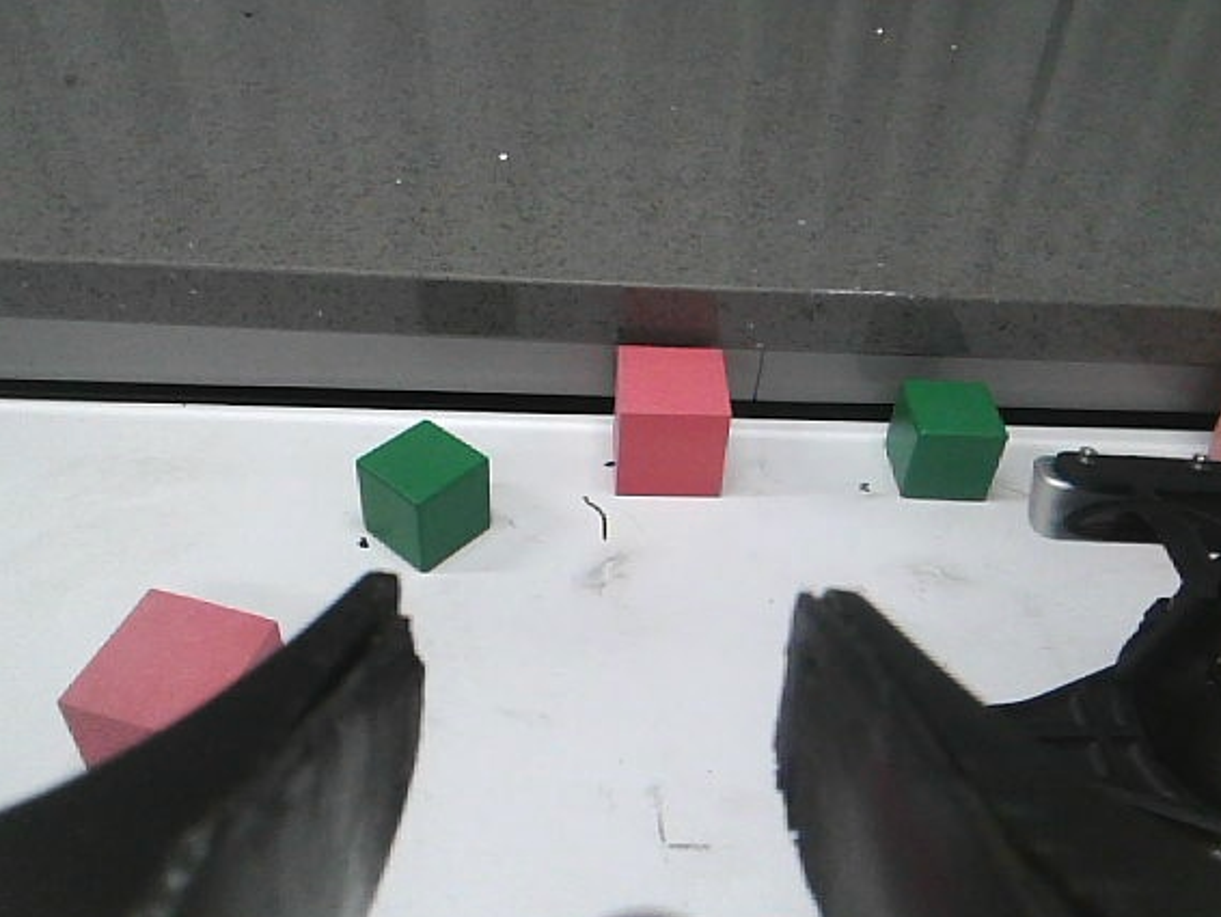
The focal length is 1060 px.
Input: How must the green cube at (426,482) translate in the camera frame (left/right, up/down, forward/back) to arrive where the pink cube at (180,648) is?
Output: 0.079 metres to the left; 0.059 metres down; 0.096 metres back
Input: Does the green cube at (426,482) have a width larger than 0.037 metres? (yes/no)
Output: yes
